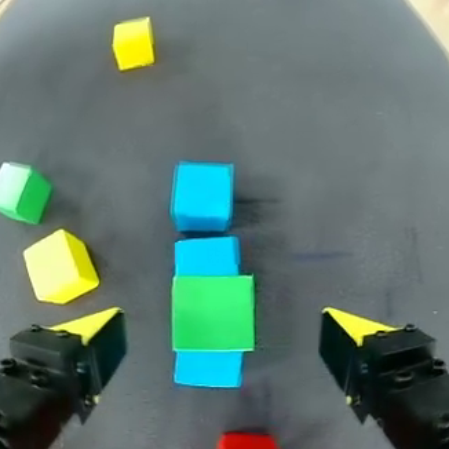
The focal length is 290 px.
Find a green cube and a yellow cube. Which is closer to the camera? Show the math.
Green cube: at (214, 306), depth ≈ 10.6 cm
Yellow cube: at (134, 35), depth ≈ 20.1 cm
Comparison: 10.6 < 20.1
Answer: green cube
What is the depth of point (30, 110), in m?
0.203
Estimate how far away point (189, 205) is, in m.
0.151
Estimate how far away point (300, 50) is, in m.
0.243
